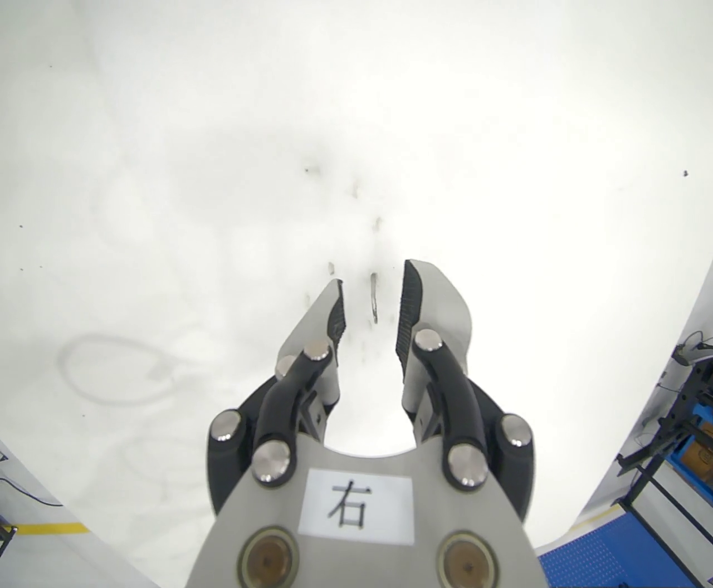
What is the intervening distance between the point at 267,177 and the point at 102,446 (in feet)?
0.752

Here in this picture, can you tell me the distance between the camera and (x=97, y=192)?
0.383ft

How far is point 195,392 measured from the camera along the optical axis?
0.169m

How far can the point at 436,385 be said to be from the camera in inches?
2.70

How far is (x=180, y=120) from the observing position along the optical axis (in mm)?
111

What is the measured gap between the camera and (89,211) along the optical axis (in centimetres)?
11.9

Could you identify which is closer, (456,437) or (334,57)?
(456,437)

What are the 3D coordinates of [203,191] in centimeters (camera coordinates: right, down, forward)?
(-7.3, -4.4, 12.3)

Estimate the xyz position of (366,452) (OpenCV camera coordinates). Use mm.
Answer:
(7, 138, 218)

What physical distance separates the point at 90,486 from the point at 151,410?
0.122m

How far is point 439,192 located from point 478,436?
115 mm

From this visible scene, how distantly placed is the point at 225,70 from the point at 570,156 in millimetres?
176

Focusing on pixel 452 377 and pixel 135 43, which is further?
pixel 135 43

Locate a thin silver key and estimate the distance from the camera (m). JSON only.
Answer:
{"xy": [373, 298], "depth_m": 0.158}

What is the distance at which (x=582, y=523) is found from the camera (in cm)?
217.7

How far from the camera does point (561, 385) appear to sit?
221 millimetres

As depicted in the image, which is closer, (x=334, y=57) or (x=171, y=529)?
(x=334, y=57)

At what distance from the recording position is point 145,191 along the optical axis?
12.0cm
